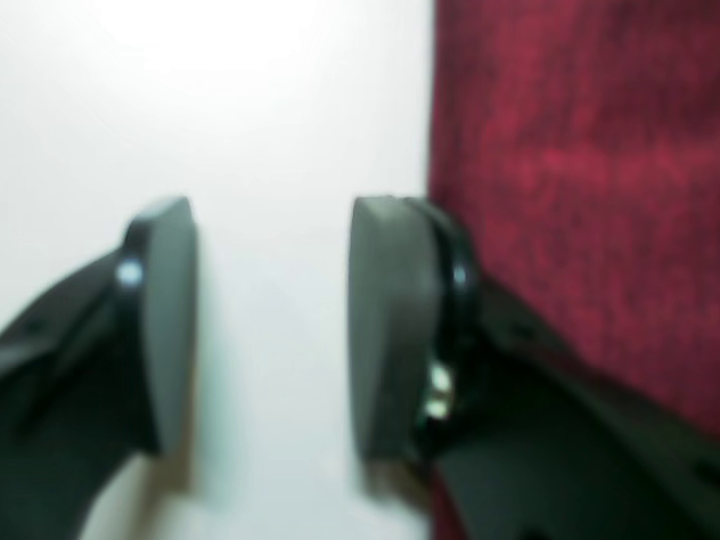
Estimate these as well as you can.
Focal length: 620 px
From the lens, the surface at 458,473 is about 9 cm away.
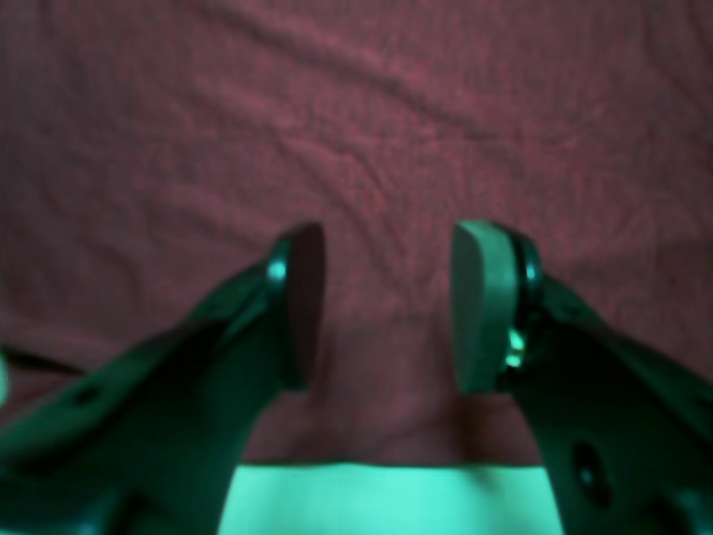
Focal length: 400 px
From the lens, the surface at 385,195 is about 17 cm away.
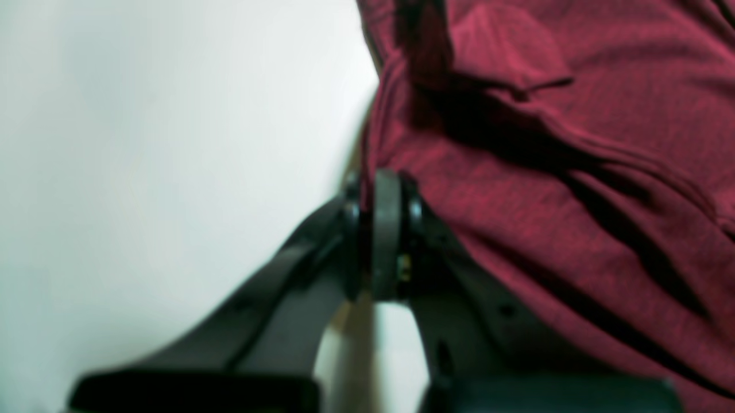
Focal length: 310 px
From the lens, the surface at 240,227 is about 13 cm away.
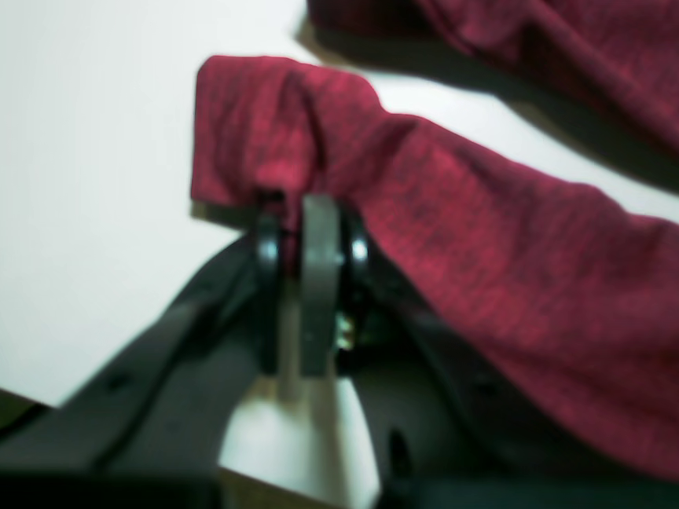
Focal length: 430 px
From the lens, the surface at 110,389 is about 6 cm away.
